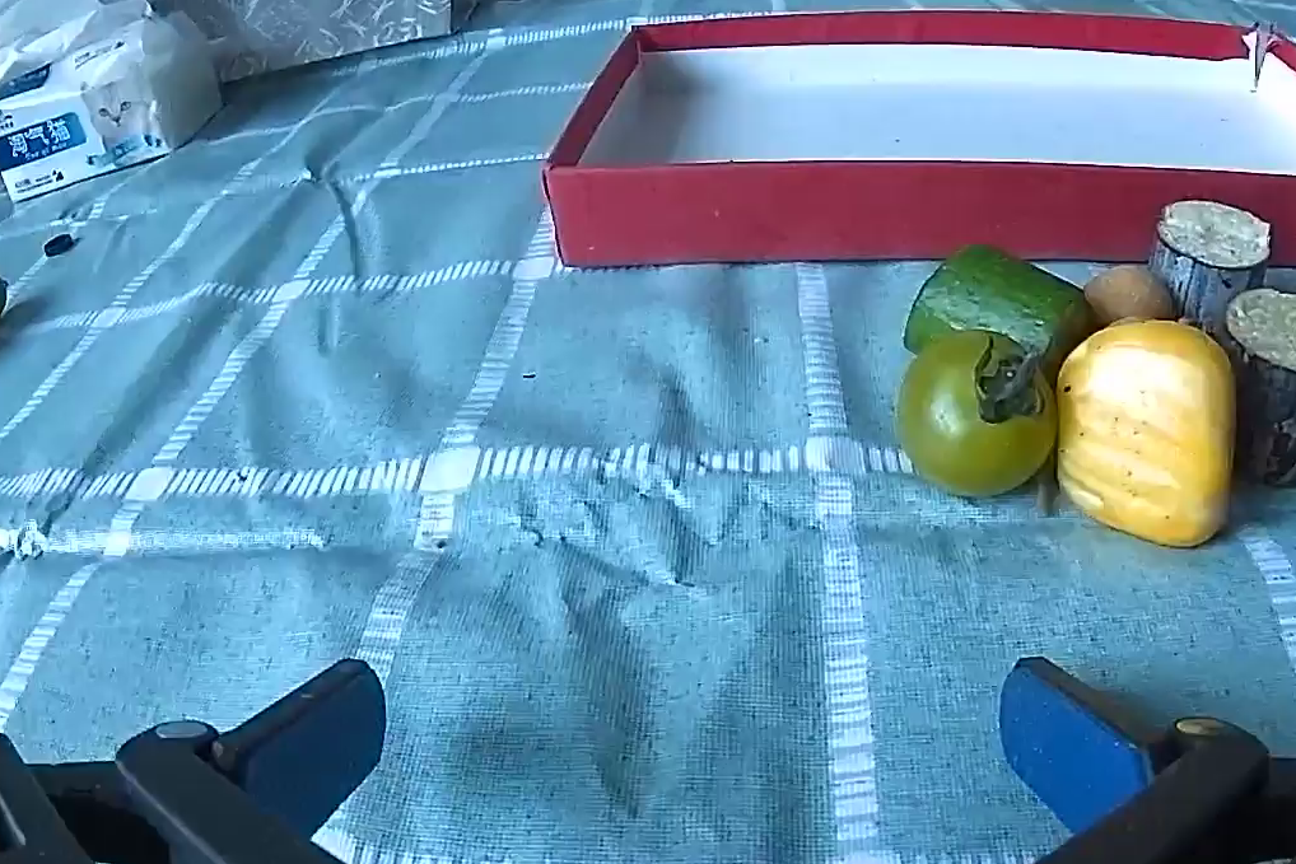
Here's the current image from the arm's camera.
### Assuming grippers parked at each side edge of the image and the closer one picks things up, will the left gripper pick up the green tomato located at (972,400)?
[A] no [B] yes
A

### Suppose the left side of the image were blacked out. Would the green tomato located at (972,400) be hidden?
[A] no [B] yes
A

